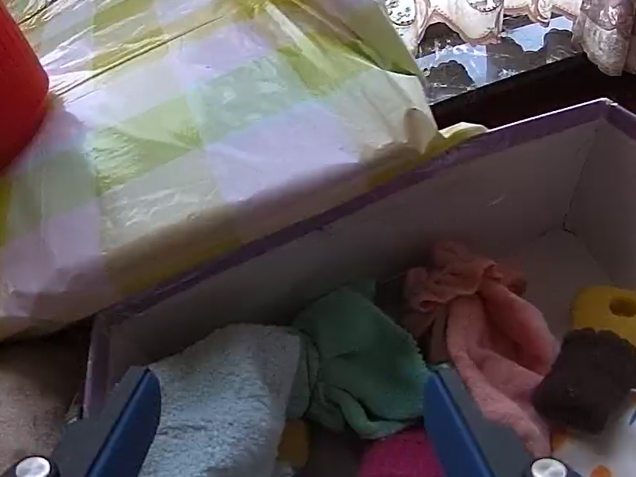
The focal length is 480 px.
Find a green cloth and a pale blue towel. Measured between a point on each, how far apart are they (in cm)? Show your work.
Green cloth: at (357, 374), depth ≈ 23.2 cm
Pale blue towel: at (209, 437), depth ≈ 17.8 cm
Difference across the image ≈ 6.6 cm
Depth difference = 23.2 - 17.8 = 5.4 cm
Total distance = √(difference across the image² + depth difference²) = √(6.6² + 5.4²) = 8.5 cm
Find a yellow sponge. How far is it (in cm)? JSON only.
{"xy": [623, 312], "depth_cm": 23.9}
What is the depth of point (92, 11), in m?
0.390
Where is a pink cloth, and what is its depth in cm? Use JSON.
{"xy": [483, 328], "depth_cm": 23.2}
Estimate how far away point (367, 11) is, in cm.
24.2
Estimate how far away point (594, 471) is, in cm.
17.5
